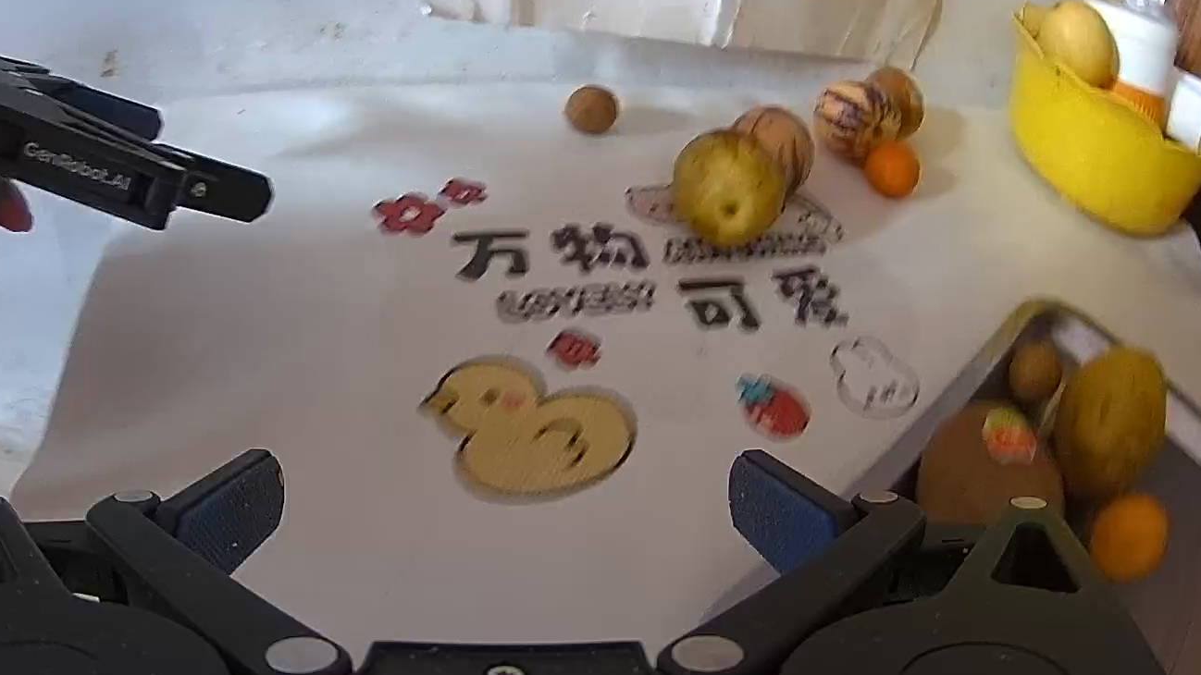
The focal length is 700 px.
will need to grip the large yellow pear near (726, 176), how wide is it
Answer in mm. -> The span of the large yellow pear near (726, 176) from edge to edge is 51mm.
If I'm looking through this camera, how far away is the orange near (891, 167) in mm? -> From the lens, the orange near (891, 167) is about 347mm away.
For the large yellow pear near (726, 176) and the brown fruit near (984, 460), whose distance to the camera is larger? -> For the large yellow pear near (726, 176) versus the brown fruit near (984, 460), the deeper object is the large yellow pear.
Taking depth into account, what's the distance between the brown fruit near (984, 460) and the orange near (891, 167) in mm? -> The straight-line distance between the brown fruit near (984, 460) and the orange near (891, 167) is 225mm.
